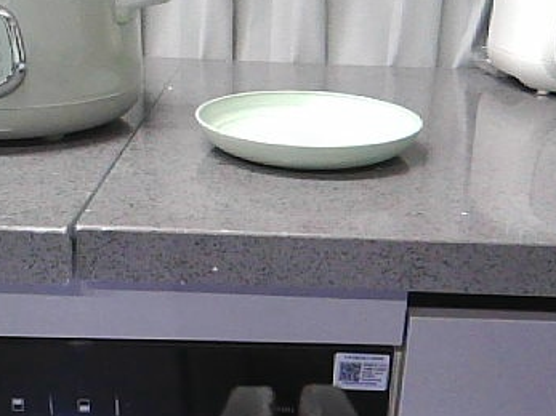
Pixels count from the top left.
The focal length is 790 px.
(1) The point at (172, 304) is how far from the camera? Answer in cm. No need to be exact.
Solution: 54
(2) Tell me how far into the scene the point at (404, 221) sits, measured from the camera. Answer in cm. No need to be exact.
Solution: 55
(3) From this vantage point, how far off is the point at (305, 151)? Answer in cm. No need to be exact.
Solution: 61
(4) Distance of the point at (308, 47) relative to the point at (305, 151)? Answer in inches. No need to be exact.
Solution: 21
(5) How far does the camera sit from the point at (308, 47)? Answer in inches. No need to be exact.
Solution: 44
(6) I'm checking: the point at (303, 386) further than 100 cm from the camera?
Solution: no
